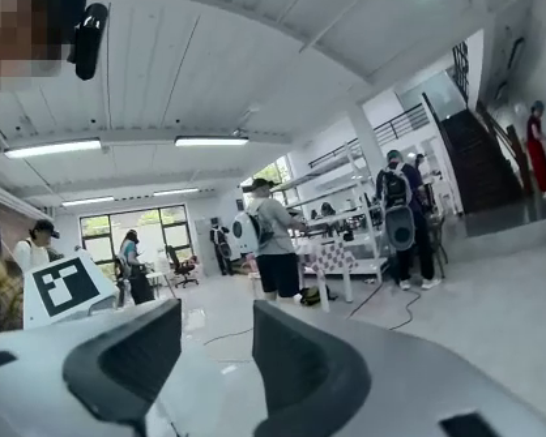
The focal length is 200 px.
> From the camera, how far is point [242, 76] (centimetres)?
Roughly 194.9 cm.
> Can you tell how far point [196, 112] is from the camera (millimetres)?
The depth is 2329 mm.
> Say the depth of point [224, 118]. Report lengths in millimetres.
2687 mm.
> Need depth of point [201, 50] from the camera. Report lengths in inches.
The depth is 55.0 in.
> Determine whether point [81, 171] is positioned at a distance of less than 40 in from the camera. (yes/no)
no
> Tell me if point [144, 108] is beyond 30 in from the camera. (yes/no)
yes
